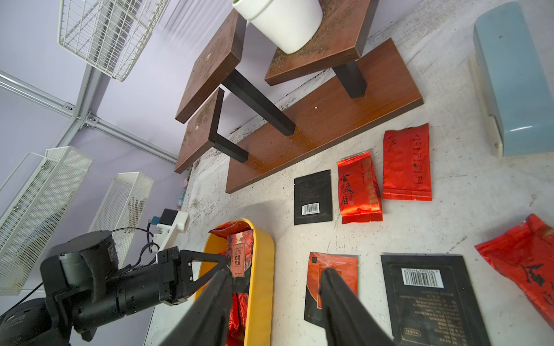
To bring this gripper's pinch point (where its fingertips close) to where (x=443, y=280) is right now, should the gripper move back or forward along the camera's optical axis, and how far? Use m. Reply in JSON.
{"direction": "forward", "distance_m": 0.109}

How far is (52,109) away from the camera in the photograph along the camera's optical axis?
2.041ft

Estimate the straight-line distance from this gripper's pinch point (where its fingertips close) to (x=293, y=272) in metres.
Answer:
0.262

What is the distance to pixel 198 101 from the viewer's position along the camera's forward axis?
0.919 ft

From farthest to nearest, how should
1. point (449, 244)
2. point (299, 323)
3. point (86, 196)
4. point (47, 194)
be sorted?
point (86, 196), point (47, 194), point (299, 323), point (449, 244)

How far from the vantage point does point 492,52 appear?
0.201 meters

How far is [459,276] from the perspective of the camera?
0.649 ft

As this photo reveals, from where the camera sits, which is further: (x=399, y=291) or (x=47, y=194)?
(x=47, y=194)

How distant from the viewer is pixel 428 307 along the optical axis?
0.668 feet

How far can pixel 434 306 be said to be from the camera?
0.659 ft

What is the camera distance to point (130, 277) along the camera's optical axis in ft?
0.935

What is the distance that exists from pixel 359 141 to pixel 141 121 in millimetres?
725

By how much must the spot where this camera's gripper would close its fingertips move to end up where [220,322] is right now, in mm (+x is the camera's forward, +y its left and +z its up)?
(-13, 23, -10)

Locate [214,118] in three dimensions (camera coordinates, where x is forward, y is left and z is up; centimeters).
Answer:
(39.7, 12.1, 9.6)

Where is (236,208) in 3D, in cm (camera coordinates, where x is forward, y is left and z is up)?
(51.1, 9.8, -9.8)

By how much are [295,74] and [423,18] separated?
274mm

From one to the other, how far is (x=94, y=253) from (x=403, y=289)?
38.1cm

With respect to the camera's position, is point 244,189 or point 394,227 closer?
point 394,227

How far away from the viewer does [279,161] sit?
1.435 ft

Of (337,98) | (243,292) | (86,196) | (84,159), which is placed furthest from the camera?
(86,196)

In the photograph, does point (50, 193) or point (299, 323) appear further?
point (50, 193)

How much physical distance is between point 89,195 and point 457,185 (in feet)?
3.006

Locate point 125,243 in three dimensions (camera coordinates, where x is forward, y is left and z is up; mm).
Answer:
(580, 442, -209)

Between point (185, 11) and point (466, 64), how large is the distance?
19.27 inches

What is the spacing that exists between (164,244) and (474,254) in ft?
1.359

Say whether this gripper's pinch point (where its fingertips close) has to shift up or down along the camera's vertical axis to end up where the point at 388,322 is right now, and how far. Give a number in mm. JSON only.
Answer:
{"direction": "down", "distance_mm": 115}

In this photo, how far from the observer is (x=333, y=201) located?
327mm
